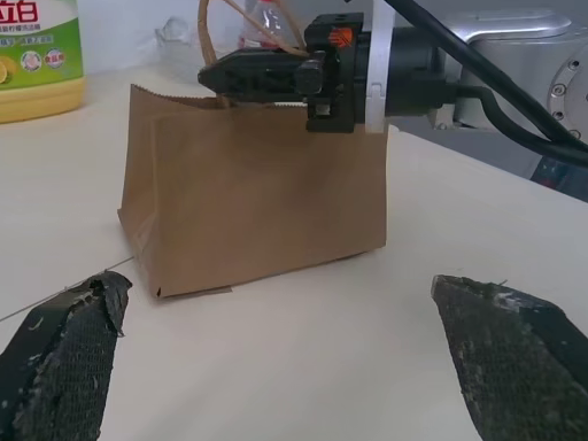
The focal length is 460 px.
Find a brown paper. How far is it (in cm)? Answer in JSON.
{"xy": [239, 196], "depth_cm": 30.2}
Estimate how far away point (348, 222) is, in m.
0.353
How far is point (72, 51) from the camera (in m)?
0.525
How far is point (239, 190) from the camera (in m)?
0.300
